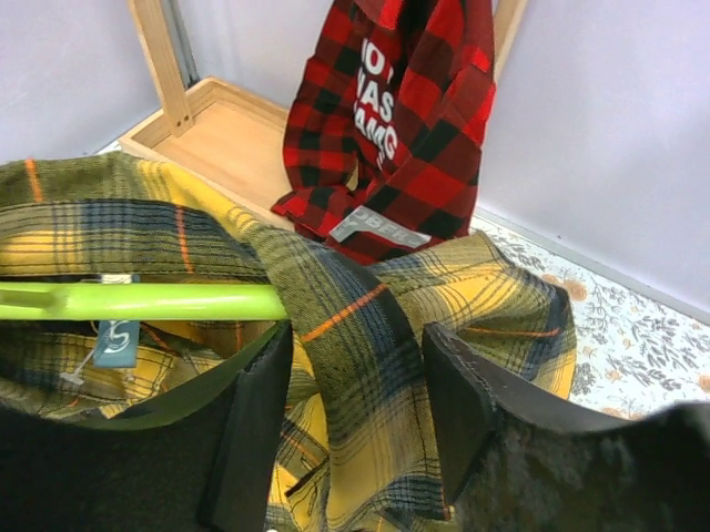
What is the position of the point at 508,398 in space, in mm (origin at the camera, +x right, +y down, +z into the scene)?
(28, 24, 80)

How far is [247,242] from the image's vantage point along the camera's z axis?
0.138m

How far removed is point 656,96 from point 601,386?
0.387 metres

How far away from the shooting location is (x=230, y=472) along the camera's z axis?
0.076 metres

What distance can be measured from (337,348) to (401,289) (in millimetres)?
41

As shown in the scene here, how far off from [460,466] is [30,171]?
0.153m

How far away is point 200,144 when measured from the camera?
81.0 centimetres

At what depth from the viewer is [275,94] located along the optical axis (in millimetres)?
863

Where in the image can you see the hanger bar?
(144,300)

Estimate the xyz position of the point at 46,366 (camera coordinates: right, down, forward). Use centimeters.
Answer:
(-12.4, 3.8, 17.0)

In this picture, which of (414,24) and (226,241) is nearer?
(226,241)

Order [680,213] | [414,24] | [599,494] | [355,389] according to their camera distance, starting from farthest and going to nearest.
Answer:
[680,213] > [414,24] > [355,389] > [599,494]

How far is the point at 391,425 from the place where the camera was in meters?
0.134

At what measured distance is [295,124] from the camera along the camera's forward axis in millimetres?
726

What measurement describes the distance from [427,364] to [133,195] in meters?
0.113

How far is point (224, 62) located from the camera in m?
0.870

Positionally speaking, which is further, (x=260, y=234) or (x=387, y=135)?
(x=387, y=135)

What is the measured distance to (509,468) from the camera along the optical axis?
0.062 metres
